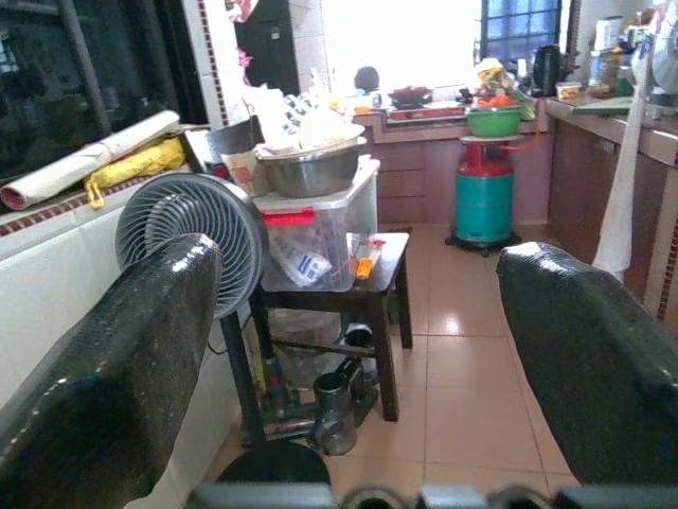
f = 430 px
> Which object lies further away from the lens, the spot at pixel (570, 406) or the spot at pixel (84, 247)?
the spot at pixel (84, 247)
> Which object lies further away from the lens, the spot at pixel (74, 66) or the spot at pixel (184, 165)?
the spot at pixel (184, 165)
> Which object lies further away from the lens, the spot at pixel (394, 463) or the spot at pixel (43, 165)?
the spot at pixel (394, 463)
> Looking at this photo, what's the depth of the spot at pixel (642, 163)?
45.5 inches
